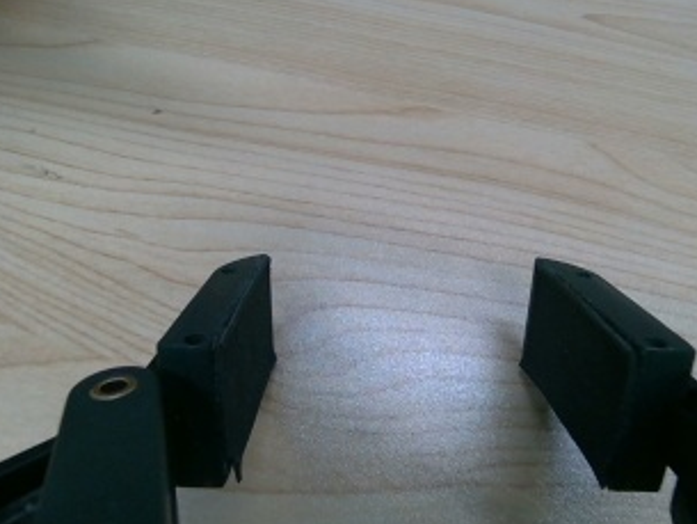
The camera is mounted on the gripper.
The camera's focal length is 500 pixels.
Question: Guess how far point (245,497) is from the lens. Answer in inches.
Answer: About 3.7 in

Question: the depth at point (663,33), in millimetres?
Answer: About 165 mm

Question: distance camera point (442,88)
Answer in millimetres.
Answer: About 151 mm

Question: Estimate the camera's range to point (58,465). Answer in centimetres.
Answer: About 5.3 cm

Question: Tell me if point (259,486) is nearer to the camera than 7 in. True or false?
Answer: True

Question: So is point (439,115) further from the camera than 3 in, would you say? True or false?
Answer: True

